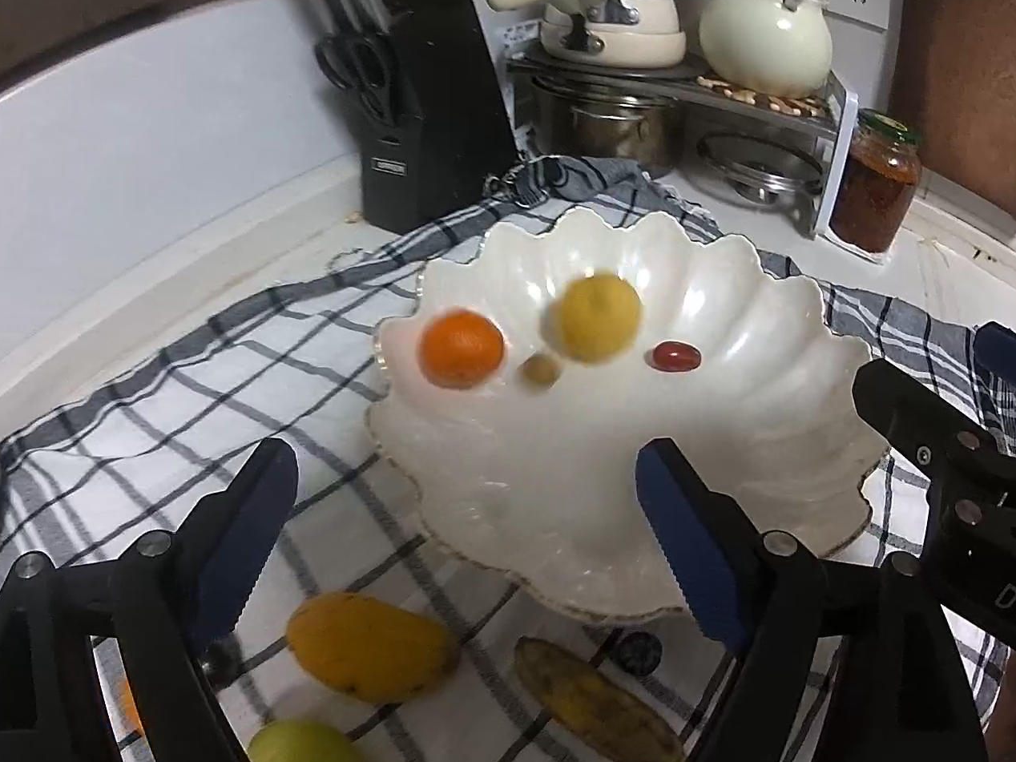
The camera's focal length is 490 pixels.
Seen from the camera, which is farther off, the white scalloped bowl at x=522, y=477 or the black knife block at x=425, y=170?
The black knife block
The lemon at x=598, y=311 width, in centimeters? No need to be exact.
Roughly 6 cm
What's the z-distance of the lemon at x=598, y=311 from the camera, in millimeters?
Roughly 300 mm
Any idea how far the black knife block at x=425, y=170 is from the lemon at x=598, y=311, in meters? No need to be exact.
Roughly 0.22 m
